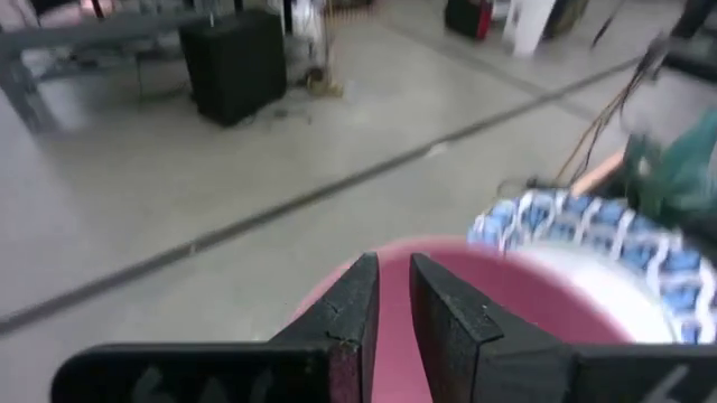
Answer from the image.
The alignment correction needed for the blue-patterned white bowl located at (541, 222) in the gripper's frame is 5.6 in to the right and 2.5 in down.
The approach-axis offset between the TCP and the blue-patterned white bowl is 7.5 in.
